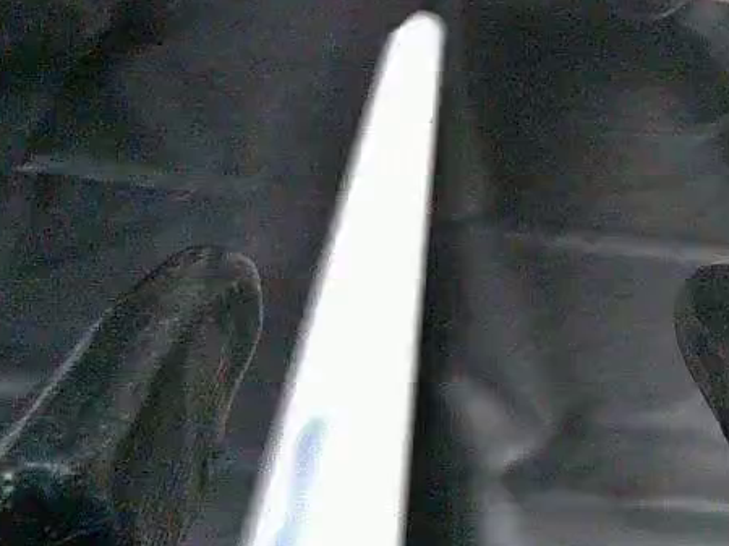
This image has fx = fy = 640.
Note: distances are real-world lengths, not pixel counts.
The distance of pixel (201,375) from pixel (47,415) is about 2.1 cm.
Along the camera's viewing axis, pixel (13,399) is 20.4 cm out.
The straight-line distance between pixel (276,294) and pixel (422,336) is 5.3 cm.
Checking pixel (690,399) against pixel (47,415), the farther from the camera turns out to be pixel (690,399).
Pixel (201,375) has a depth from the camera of 8.1 cm.
